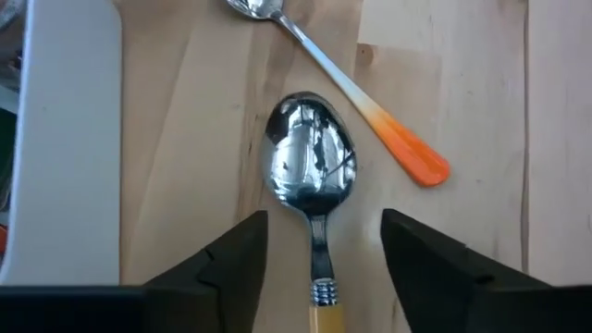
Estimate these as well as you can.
EE-frame delta to the spoon at pixel [309, 166] (centimeters):
1 left, 2 up, 0 forward
